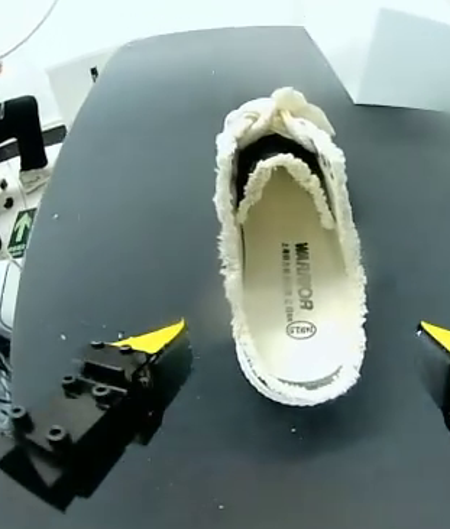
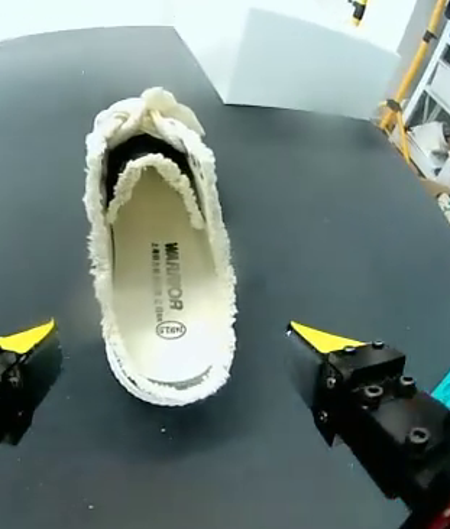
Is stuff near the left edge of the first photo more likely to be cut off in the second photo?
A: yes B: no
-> A
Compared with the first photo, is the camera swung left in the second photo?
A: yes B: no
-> B
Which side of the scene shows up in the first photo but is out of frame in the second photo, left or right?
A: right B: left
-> B
